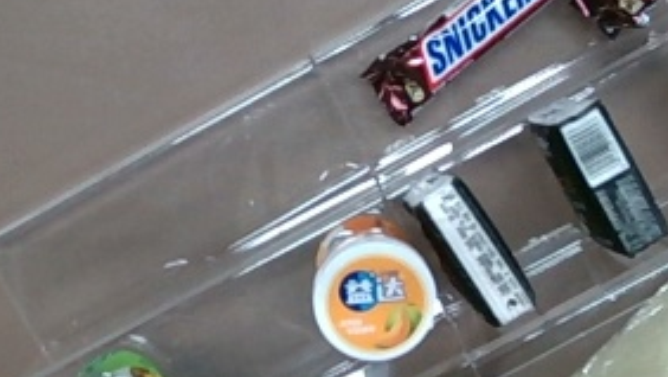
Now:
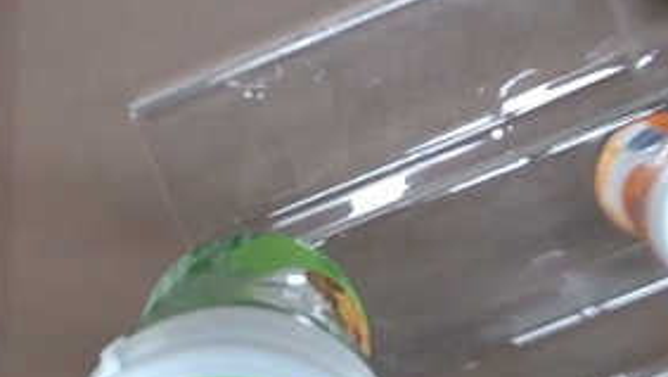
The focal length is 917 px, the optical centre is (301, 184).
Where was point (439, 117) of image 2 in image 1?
[231, 223]
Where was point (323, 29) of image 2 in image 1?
[131, 164]
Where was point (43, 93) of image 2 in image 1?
out of view
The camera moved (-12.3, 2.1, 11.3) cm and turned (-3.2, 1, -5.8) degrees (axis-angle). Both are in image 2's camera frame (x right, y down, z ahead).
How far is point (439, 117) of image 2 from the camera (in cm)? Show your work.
Match in image 1: (231, 223)
Lens distortion: small
With the camera's turn undone = (231, 223) rotated by (3.2, -1, 5.8) degrees = (214, 164)
Disparity in x = 214 - 439 = -225 px
Pixels from centre = 214 - 301 = -87 px
Depth = (focal length × move right - pixels from centre × move ahead) / disparity = (917 × (-12.3) - (-87) × 11.3) / (-225) = (-11279.1 - (-983.1)) / (-225) = -10296 / (-225) = 45.8 cm
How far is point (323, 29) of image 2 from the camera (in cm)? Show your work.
Match in image 1: (131, 164)
Lens distortion: small
With the camera's turn undone = (131, 164) rotated by (3.2, -1, 5.8) degrees = (119, 95)
Disparity in x = 119 - 323 = -204 px
Pixels from centre = 119 - 301 = -182 px
Depth = (focal length × move right - pixels from centre × move ahead) / disparity = (917 × (-12.3) - (-182) × 11.3) / (-204) = (-11279.1 - (-2056.6)) / (-204) = -9222.5 / (-204) = 45.2 cm
